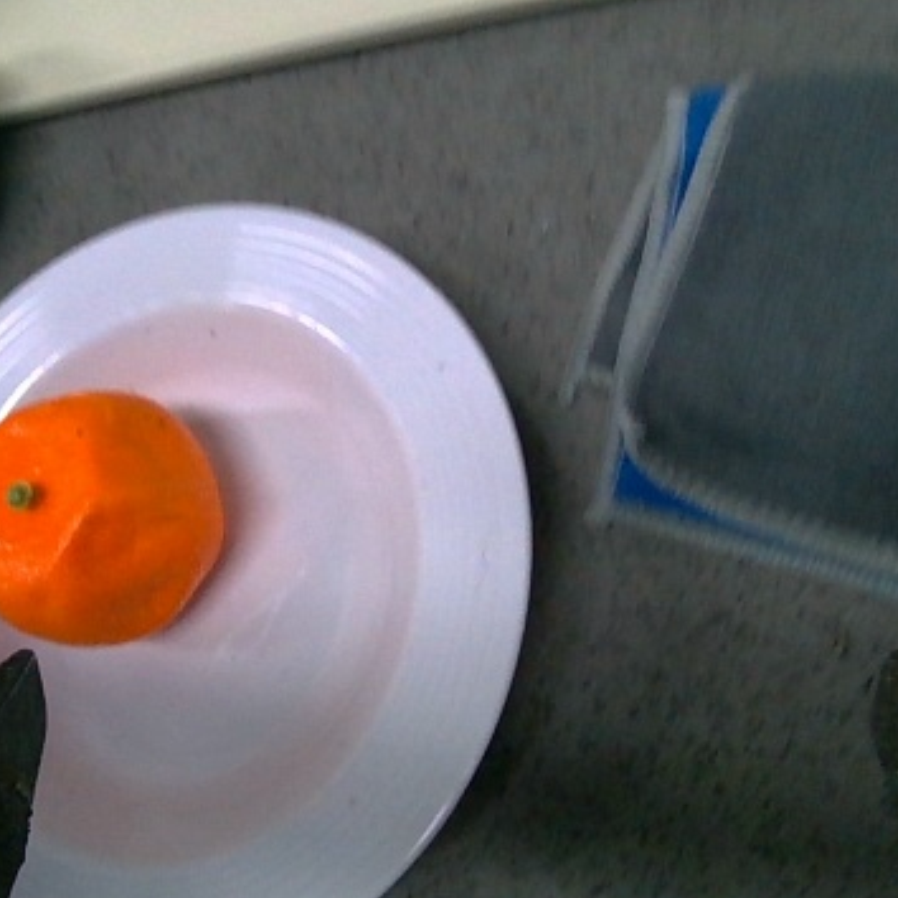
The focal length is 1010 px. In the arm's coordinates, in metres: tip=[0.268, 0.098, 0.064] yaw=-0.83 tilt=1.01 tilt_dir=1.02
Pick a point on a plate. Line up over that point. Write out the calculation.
Plate: pixel (254, 767)
Going straight down, the gripper lands at: (656, 813)
Error right in the picture ≈ -0.101 m
Error up in the picture ≈ 0.012 m
Picture right, in the arm's axes = (cos(yaw), sin(yaw)) = (cos(-0.83), sin(-0.83)) = (0.675, -0.738)
Picture up, in the arm's axes = (-sin(yaw), cos(yaw)) = (0.738, 0.675)
Move = error right × picture right + error up × picture up = -0.101 × (0.675, -0.738) + 0.012 × (0.738, 0.675) = (-0.059, 0.083) m
Goal = tip + move = (0.268, 0.098) + (-0.059, 0.083) = (0.209, 0.181) m
Length of the move = √((-0.059)² + 0.083²) = 0.102 m
Lined up to begin with (within 0.02 m)? 0.102 ≥ 0.02, so no
